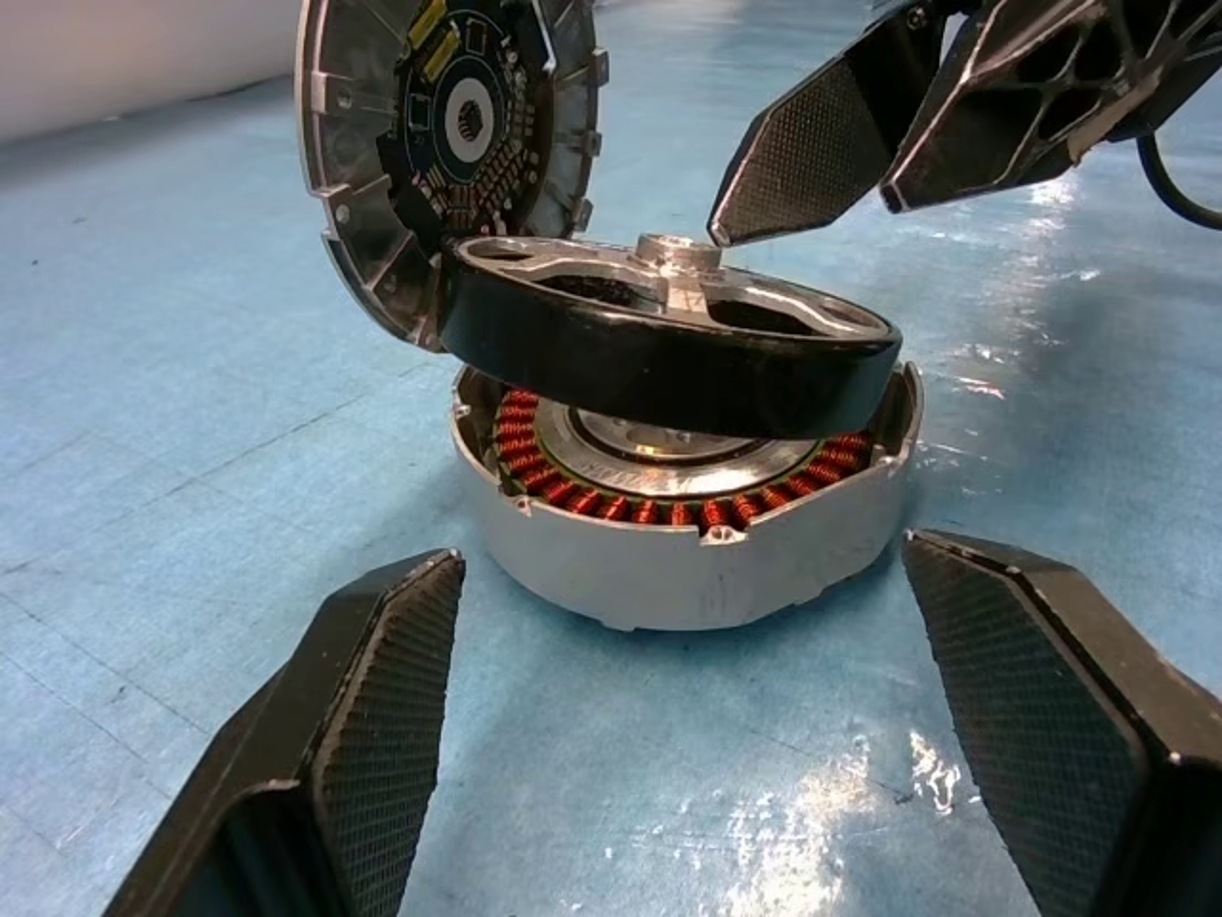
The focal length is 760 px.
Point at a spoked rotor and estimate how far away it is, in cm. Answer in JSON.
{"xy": [669, 333], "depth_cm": 10.3}
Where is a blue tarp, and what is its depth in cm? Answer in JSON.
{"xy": [993, 363], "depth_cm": 20.9}
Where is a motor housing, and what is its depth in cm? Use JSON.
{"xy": [688, 543], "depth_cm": 11.5}
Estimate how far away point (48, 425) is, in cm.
20.9
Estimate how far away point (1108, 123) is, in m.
0.113
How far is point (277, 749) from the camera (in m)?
0.064
